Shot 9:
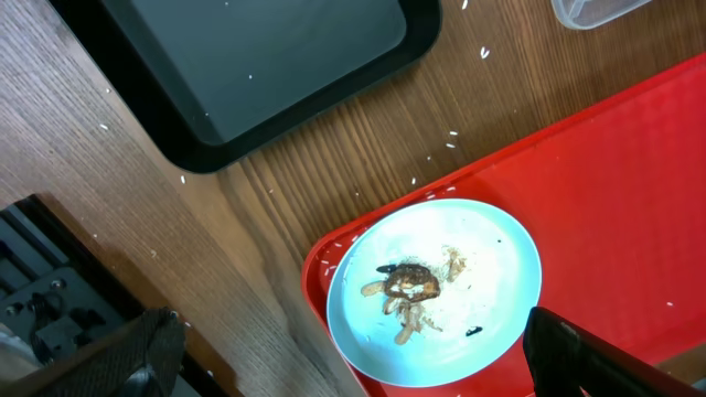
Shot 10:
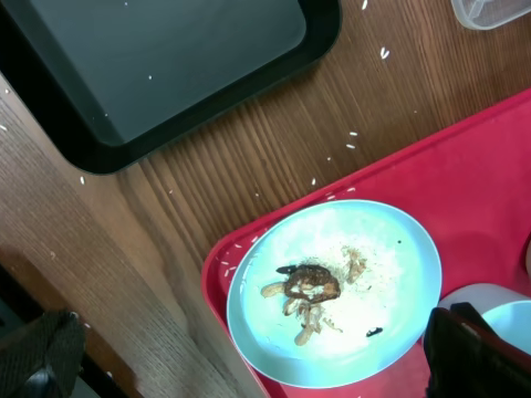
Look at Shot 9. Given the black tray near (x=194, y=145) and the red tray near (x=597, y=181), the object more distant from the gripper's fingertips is the red tray.
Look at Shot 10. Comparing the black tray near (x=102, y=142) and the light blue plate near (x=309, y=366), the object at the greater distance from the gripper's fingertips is the light blue plate.
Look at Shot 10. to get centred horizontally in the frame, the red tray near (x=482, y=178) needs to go left.
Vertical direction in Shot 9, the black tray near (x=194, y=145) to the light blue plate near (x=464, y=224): down.
